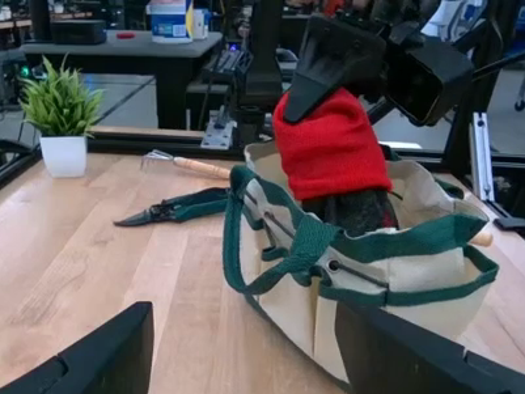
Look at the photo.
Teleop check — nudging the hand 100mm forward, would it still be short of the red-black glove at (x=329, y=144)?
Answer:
Yes.
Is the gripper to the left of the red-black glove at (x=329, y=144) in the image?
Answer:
Yes.
